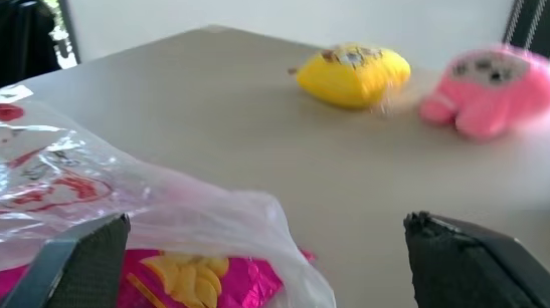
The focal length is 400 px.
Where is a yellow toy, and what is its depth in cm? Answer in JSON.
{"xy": [351, 75], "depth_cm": 41.3}
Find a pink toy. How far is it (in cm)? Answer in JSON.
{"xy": [497, 88], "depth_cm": 34.9}
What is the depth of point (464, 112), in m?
0.356
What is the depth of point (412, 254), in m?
0.095
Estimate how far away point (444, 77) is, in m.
0.389
